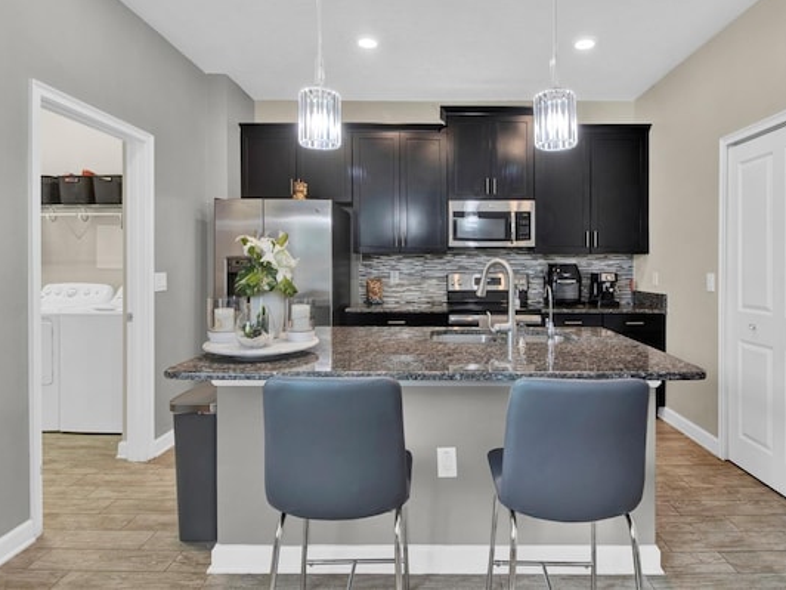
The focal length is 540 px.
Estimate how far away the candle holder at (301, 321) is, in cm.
216.6
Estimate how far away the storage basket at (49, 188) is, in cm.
436.7
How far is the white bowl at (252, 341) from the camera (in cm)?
204.7
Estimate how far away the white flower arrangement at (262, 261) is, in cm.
206.1
